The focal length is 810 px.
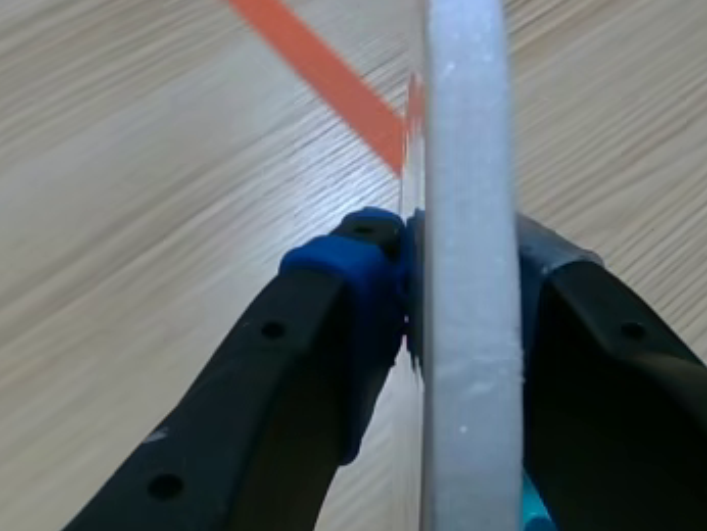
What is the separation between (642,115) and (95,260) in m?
0.227

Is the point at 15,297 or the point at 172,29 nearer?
the point at 15,297

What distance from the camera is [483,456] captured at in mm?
79

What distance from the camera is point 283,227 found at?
310 mm

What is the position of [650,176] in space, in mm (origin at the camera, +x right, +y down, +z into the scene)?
(118, -35, 314)

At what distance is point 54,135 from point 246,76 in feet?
0.276

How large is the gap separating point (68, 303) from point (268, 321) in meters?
0.224

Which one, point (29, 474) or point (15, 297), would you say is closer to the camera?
point (29, 474)

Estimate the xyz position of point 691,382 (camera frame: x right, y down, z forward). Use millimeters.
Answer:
(34, 12, 82)

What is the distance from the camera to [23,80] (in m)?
0.349

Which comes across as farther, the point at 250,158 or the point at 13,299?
the point at 250,158

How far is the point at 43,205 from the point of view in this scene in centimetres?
31.9

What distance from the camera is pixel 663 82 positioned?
0.335 metres

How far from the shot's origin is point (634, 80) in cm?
33.6

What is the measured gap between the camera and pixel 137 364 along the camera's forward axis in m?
0.287

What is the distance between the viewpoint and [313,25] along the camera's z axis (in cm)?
35.7

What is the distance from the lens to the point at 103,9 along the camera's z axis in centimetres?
36.7

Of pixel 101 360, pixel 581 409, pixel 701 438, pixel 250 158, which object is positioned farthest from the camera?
pixel 250 158

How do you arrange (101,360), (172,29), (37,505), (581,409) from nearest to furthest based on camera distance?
(581,409) < (37,505) < (101,360) < (172,29)

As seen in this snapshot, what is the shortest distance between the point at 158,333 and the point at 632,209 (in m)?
0.184

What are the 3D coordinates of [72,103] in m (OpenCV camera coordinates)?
(-0.121, -0.070, 0.342)

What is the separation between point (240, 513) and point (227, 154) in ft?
0.879

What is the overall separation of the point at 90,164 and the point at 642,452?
285mm
